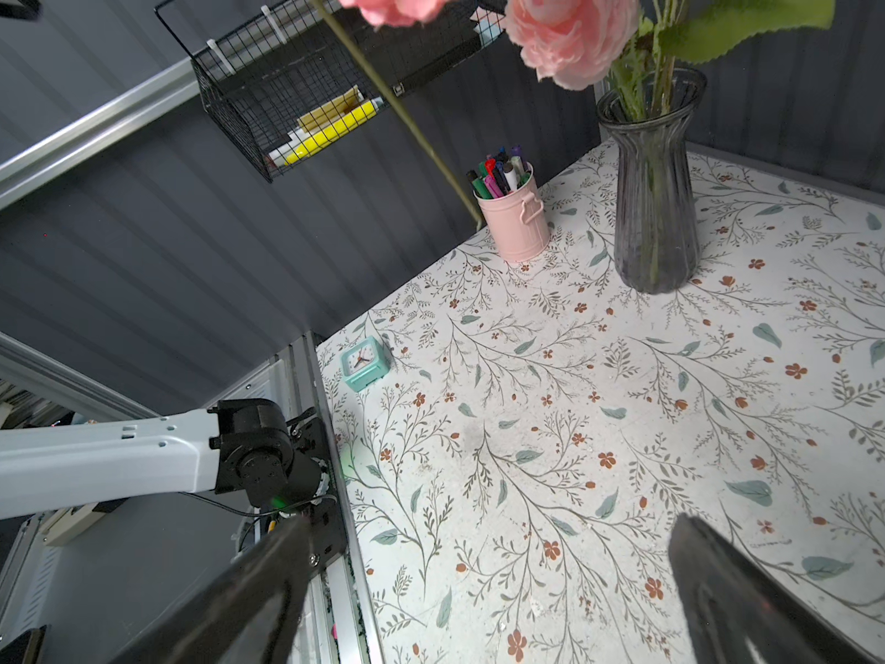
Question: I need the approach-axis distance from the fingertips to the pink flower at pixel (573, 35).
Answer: 17.5 cm

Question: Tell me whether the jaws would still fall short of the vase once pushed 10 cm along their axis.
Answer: yes

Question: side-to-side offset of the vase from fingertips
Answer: right 17.7 cm

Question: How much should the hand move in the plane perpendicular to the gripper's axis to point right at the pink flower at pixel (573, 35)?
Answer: right 3.9 cm / up 12.8 cm

